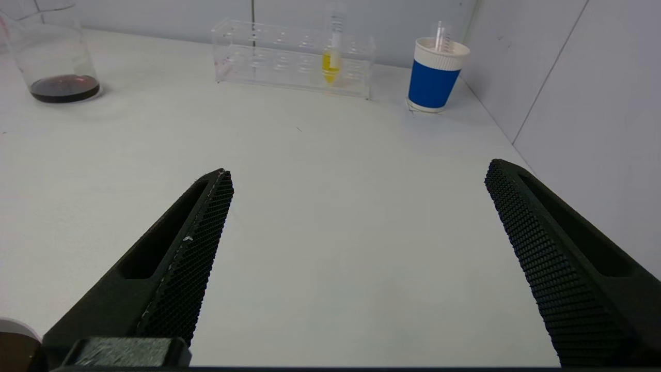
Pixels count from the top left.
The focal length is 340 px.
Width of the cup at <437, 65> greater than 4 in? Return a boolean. false
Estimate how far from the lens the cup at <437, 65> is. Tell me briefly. From the viewpoint of this photo, the cup at <437, 65> is 46.0 cm away.
